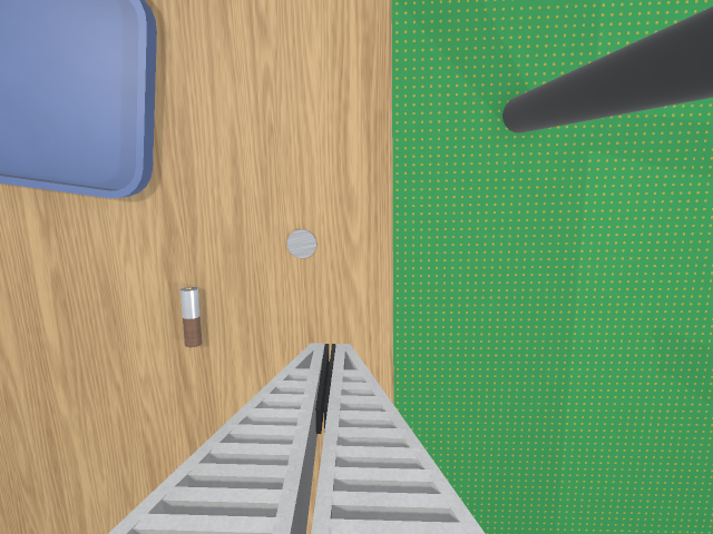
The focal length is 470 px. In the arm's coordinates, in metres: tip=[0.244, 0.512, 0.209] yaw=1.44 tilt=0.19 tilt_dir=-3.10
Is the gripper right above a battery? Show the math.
Battery: pixel (191, 316)
Spot straight below the gripper: (360, 239)
Gap right in the image: about -0.141 m
Gap up in the image: about -0.066 m
Image right, in the arm's axes = (cos(yaw), sin(yaw)) = (cos(1.44), sin(1.44)) = (0.130, 0.991)
Image up, in the arm's axes = (-sin(yaw), cos(yaw)) = (-0.991, 0.130)
Move = gap right * image right + gap up * image up = -0.141 * (0.130, 0.991) + (-0.066) * (-0.991, 0.130) = (0.047, -0.148) m
New position = tip + move = (0.244, 0.512) + (0.047, -0.148) = (0.291, 0.364) m
Distance to move = sqrt(0.047^2 + (-0.148)^2) = 0.155 m
Lined up (within 0.02 m)? 0.155 >= 0.02, so no
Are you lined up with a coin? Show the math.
Coin: pixel (302, 244)
Spot straight below the gripper: (360, 239)
Gap right in the image: about -0.048 m
Gap up in the image: about -0.004 m
Image right, in the arm's axes = (cos(yaw), sin(yaw)) = (cos(1.44), sin(1.44)) = (0.130, 0.991)
Image up, in the arm's axes = (-sin(yaw), cos(yaw)) = (-0.991, 0.130)
Move = gap right * image right + gap up * image up = -0.048 * (0.130, 0.991) + (-0.004) * (-0.991, 0.130) = (-0.002, -0.048) m
New position = tip + move = (0.244, 0.512) + (-0.002, -0.048) = (0.242, 0.464) m
Distance to move = sqrt((-0.002)^2 + (-0.048)^2) = 0.048 m
Lined up (within 0.02 m)? 0.048 >= 0.02, so no
